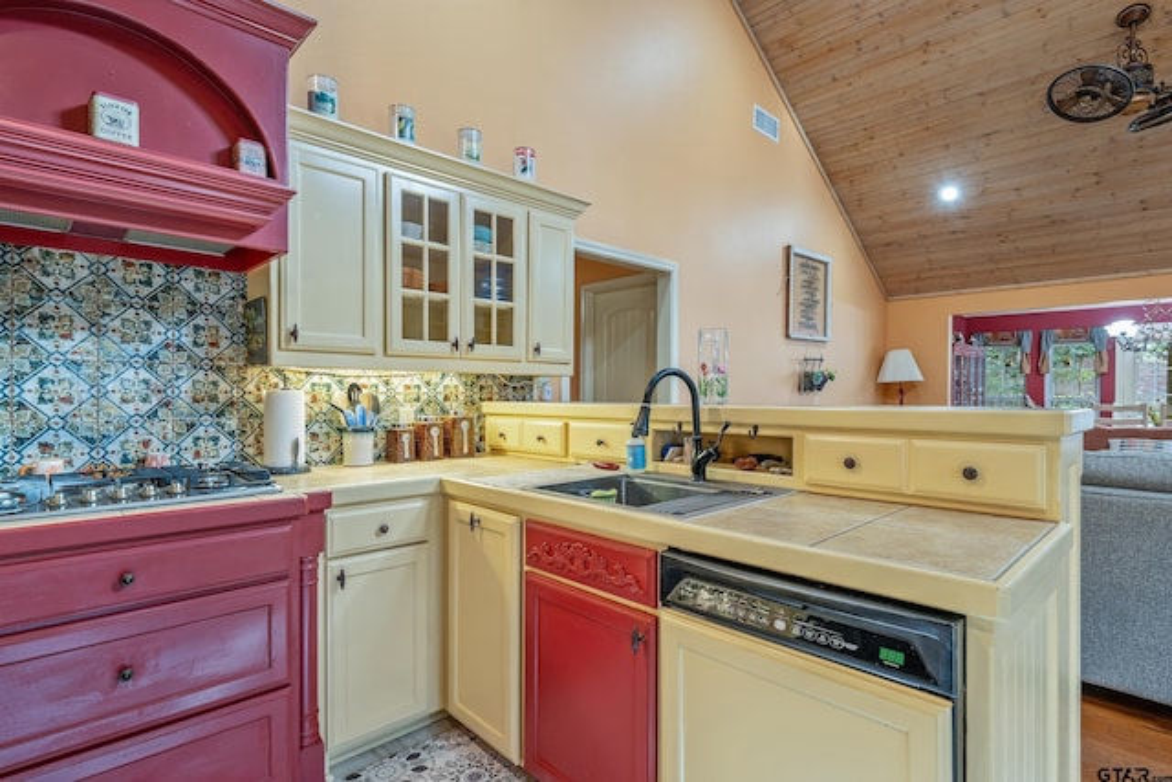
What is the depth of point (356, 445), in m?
2.56
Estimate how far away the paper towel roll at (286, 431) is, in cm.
227.5
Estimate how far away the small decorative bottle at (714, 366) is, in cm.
243.6
